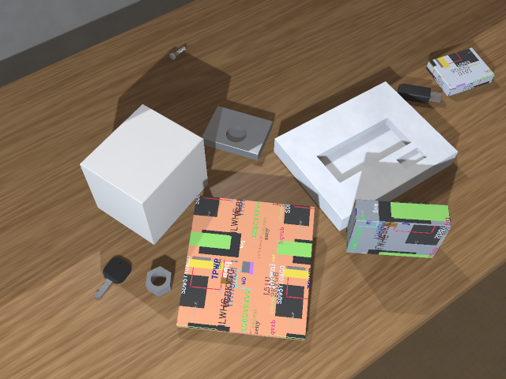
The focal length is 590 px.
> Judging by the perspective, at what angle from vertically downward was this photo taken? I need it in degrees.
33
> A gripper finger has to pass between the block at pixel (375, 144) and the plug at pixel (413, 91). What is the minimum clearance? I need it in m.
0.013
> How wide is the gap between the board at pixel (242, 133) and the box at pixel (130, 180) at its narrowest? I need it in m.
0.043
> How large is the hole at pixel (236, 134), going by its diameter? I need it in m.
0.026
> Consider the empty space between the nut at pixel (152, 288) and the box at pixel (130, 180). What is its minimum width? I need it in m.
0.034
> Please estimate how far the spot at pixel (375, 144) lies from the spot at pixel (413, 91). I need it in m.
0.106
